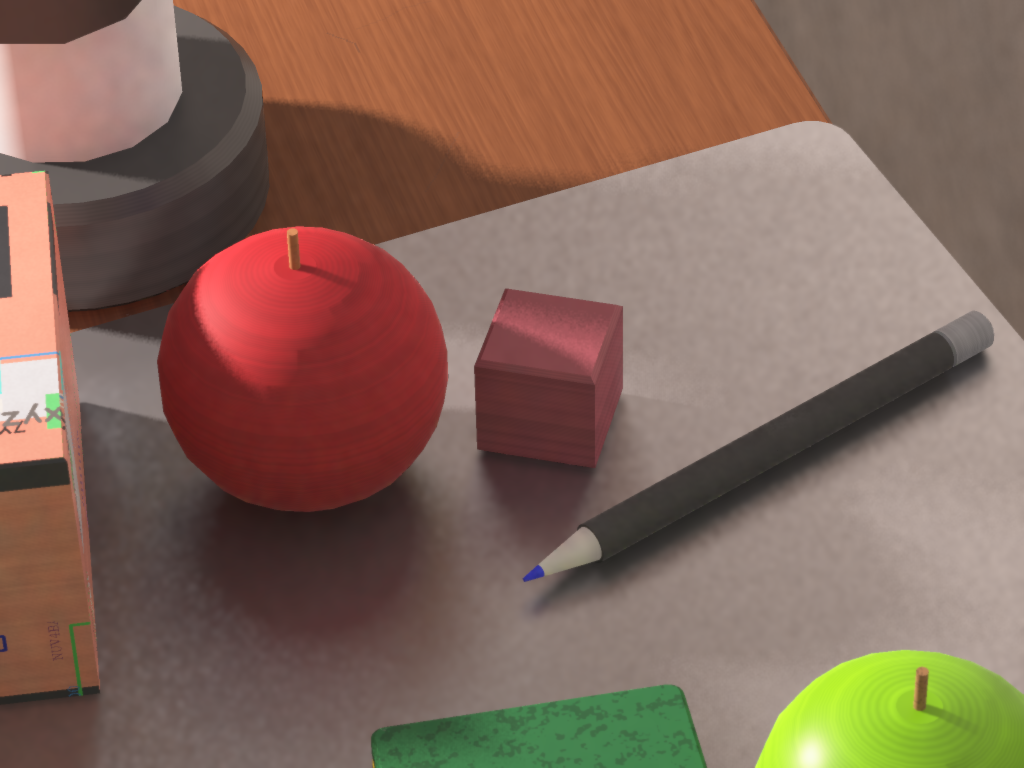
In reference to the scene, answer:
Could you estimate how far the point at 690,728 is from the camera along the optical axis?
742 mm

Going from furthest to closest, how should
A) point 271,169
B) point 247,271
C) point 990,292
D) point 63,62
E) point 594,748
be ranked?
point 990,292, point 271,169, point 63,62, point 247,271, point 594,748

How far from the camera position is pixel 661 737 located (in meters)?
0.741

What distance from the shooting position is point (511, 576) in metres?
0.819

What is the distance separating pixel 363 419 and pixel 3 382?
0.085 meters

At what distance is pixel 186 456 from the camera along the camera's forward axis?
823 millimetres

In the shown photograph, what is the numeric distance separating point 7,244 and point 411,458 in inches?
4.16

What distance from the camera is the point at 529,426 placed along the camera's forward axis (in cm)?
84.1

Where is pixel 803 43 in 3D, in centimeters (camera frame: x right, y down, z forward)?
(14.8, -17.3, 179.3)

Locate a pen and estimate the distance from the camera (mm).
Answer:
(769, 444), 838 mm

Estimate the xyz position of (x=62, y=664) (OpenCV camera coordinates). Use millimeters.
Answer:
(-100, 63, 785)

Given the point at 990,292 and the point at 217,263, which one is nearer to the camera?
the point at 217,263

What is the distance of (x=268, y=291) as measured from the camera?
0.802 meters

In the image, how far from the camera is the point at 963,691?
2.323 ft

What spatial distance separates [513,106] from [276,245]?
15.9 centimetres

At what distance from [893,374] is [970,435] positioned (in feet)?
0.078

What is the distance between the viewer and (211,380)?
2.625ft
